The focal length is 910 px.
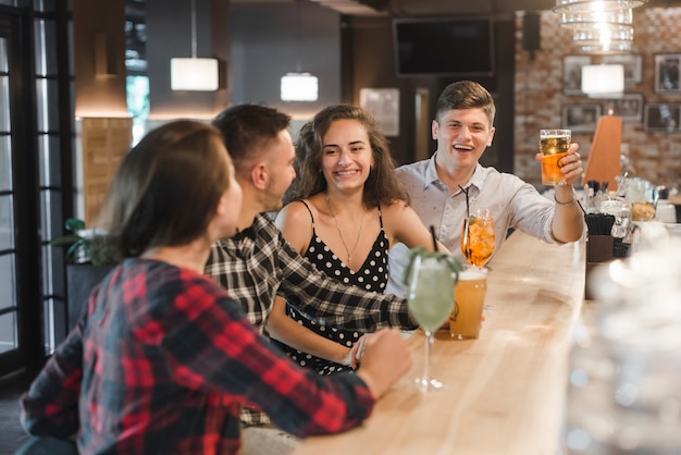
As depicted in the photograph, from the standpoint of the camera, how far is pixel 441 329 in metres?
2.21

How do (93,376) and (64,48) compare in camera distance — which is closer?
(93,376)

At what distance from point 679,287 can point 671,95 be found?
32.8 feet

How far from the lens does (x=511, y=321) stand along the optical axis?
2324 mm

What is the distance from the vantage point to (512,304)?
2557 millimetres

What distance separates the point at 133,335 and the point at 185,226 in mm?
209

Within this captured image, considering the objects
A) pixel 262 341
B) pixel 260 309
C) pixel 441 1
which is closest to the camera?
pixel 262 341

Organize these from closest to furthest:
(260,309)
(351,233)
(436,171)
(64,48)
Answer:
(260,309) < (351,233) < (436,171) < (64,48)

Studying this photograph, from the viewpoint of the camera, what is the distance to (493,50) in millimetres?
10078

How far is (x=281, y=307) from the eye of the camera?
261 cm

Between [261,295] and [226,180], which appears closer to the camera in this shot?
[226,180]

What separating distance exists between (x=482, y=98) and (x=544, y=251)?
674 mm

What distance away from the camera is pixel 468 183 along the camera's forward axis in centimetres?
358

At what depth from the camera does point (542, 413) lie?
158 centimetres

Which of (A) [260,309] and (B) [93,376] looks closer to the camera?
(B) [93,376]

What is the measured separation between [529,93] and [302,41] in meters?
2.84

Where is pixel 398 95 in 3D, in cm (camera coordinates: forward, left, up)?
(1055, -67, 153)

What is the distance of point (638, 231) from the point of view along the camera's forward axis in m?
2.74

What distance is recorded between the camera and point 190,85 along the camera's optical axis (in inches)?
323

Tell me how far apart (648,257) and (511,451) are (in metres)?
0.36

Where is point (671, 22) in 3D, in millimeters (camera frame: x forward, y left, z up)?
(10484, -3797, 2351)

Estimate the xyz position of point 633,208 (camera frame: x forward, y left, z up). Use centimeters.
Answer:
(425, -136, 9)

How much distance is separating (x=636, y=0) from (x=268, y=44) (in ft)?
25.1
